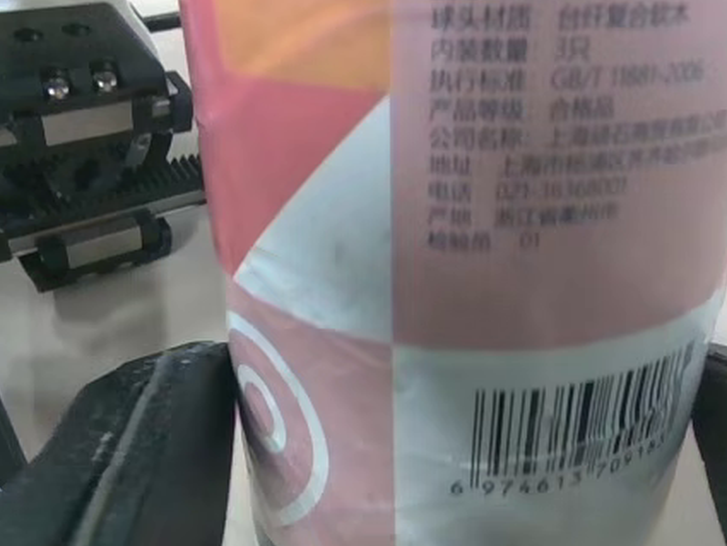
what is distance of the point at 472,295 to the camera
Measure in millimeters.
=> 60 millimeters
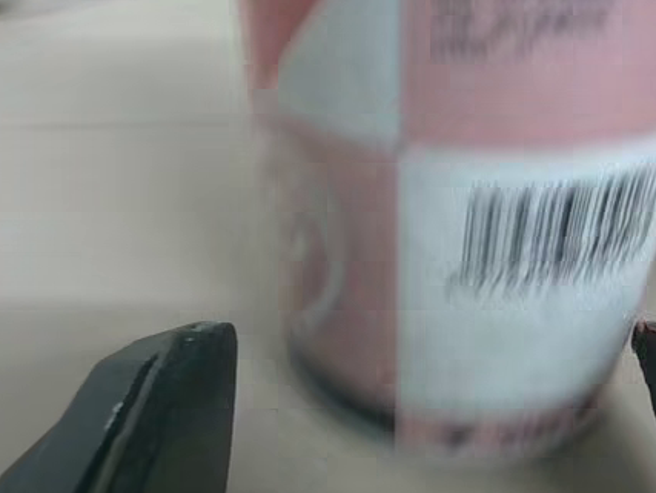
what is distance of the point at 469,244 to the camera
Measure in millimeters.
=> 70 millimeters
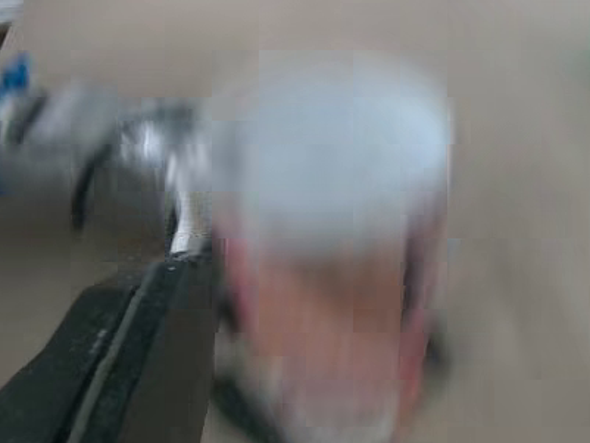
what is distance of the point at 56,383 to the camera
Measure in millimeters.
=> 64 millimeters
